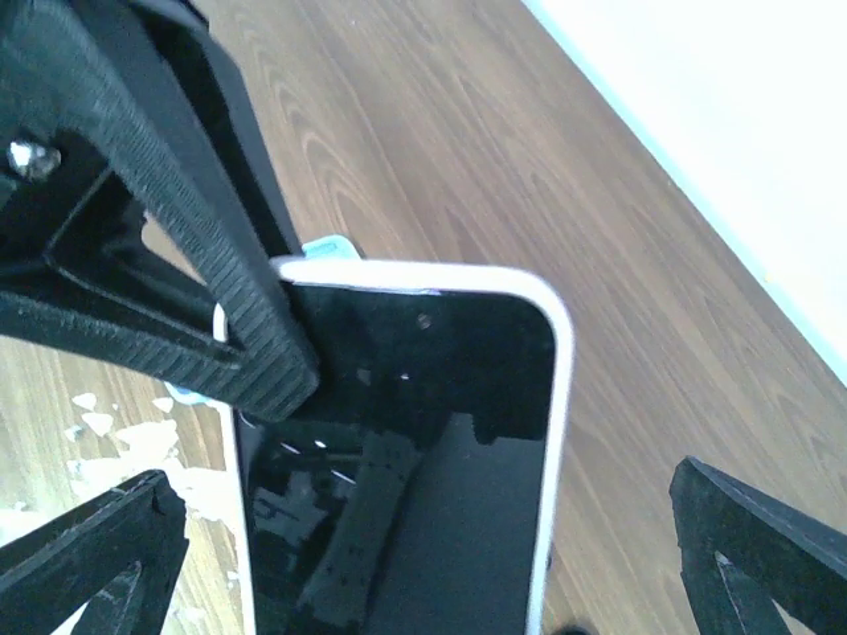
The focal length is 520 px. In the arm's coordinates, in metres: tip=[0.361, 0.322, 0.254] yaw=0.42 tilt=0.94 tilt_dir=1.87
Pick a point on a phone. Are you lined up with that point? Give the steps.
Phone: at (397, 450)
Going straight down, the gripper lands at: (412, 511)
Offset right in the image ≈ -0.005 m
Offset up in the image ≈ 0.012 m
Image right, in the arm's axes = (cos(yaw), sin(yaw)) = (cos(0.42), sin(0.42)) = (0.913, 0.408)
Image up, in the arm's axes = (-sin(yaw), cos(yaw)) = (-0.408, 0.913)
Move = offset right × image right + offset up × image up = -0.005 × (0.913, 0.408) + 0.012 × (-0.408, 0.913) = (-0.009, 0.009) m
Goal = tip + move = (0.361, 0.322) + (-0.009, 0.009) = (0.352, 0.331) m
Distance to move = √((-0.009)² + 0.009²) = 0.013 m
Lined up (within 0.02 m)? 0.013 < 0.02, so yes
